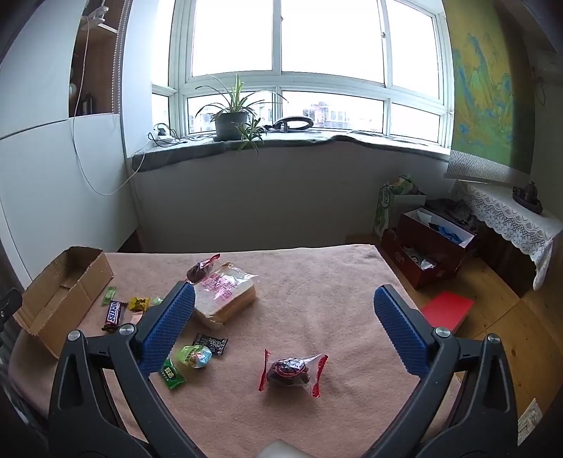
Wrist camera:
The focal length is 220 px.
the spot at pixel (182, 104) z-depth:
1251 mm
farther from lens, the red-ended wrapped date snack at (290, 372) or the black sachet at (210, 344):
The black sachet
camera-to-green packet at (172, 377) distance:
191 mm
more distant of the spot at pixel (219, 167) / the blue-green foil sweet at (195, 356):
The spot at pixel (219, 167)
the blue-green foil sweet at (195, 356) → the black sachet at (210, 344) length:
33 mm
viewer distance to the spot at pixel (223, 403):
174 mm
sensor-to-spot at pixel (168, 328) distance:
77 mm
